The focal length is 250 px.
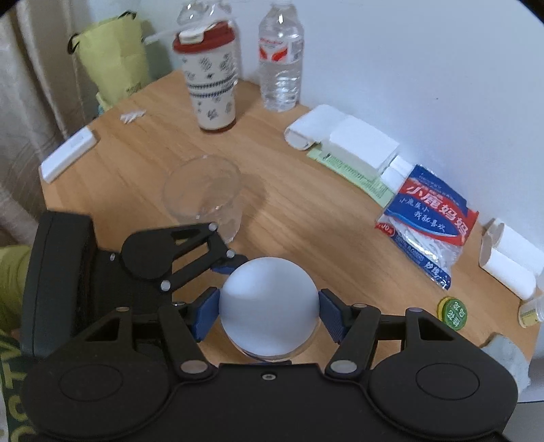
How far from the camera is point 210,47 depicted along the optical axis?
0.257 metres

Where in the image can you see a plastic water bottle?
(281, 65)

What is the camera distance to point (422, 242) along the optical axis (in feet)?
0.886

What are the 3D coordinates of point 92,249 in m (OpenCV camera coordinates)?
(-0.114, 0.008, 0.136)

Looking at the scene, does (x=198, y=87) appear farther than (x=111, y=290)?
Yes

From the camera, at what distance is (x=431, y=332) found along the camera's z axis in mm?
74

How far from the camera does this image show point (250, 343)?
0.122 metres

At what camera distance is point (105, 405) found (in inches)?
1.48

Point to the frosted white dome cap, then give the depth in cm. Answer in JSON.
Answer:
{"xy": [269, 306], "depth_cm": 12.5}

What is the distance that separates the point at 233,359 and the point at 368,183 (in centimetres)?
29.1

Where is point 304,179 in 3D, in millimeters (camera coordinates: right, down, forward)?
(50, -82, 352)

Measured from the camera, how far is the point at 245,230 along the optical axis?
1.038ft

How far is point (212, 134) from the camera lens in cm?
40.6

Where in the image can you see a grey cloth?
(510,357)

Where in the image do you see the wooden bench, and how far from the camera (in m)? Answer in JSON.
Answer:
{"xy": [306, 218], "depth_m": 0.322}

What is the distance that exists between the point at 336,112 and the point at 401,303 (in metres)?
0.307

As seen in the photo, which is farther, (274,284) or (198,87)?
(198,87)

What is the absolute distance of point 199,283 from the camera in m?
0.285

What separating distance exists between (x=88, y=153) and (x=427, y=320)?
1.928 ft

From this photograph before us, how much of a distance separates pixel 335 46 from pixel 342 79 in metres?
0.058

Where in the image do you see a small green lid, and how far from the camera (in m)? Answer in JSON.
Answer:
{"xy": [452, 313], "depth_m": 0.239}

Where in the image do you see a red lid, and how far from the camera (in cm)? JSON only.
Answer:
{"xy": [217, 38], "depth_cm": 25.2}

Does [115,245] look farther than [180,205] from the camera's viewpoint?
Yes
